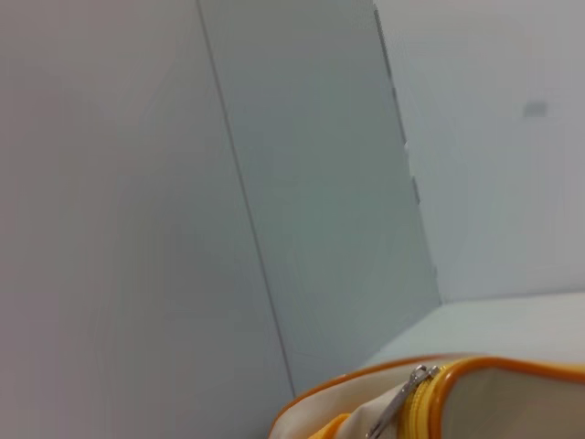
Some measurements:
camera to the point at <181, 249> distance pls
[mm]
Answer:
516 mm
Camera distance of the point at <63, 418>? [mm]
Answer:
412 mm
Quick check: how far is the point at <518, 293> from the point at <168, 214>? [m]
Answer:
0.572 m
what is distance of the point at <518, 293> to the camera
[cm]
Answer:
83.9 cm
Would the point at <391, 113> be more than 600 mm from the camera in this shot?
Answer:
yes
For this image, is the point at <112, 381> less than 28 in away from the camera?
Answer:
yes
